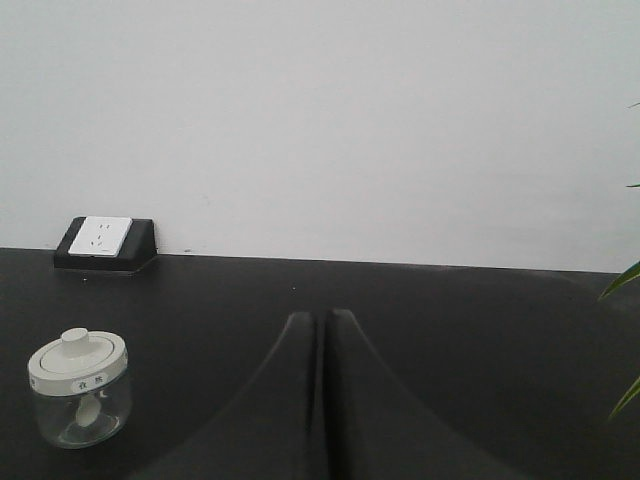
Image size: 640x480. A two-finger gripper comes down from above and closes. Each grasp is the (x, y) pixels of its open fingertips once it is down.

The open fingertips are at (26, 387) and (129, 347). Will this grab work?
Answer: Yes

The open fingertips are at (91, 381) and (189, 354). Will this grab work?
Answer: No

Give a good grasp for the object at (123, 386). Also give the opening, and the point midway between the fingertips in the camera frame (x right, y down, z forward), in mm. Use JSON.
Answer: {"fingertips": [[22, 380], [132, 353]], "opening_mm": 90, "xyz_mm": [-214, 129, 451]}

